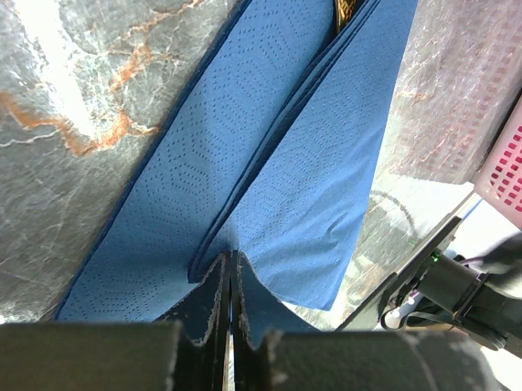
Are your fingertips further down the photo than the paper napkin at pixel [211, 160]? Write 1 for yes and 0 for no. 1
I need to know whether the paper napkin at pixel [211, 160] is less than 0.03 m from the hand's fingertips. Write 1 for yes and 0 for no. 0
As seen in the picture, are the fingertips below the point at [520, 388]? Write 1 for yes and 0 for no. 0
